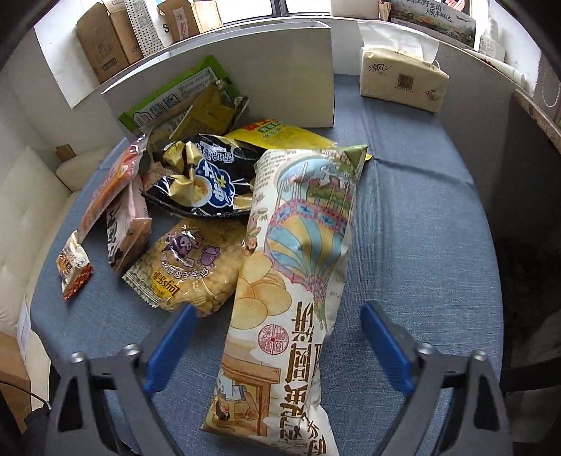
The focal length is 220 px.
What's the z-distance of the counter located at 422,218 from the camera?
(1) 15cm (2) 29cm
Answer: 1
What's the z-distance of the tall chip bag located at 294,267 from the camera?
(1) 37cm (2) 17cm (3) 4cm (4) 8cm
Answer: 4
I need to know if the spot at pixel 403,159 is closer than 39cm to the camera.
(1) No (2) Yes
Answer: 2
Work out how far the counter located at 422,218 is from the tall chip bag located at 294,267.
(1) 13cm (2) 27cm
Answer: 1
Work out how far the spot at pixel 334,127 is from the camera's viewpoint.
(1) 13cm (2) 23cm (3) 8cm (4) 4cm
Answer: 2
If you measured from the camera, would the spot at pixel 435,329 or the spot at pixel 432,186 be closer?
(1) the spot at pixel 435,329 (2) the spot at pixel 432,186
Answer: 1
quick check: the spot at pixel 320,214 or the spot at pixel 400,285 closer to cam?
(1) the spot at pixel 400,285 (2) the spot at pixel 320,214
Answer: 2
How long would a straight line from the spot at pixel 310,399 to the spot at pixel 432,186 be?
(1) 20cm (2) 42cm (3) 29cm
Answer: 1
